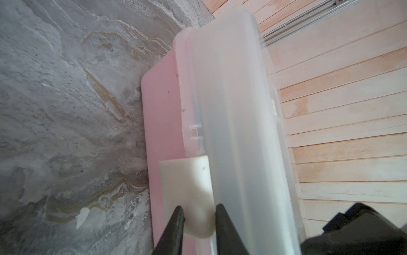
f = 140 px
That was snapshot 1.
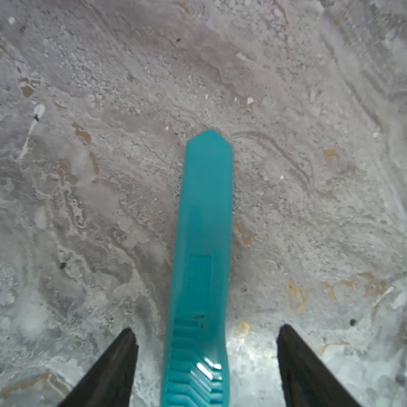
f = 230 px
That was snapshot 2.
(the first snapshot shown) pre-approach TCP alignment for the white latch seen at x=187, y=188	left 7 mm and up 15 mm
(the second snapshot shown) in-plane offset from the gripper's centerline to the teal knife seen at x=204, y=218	right 0 mm and up 35 mm
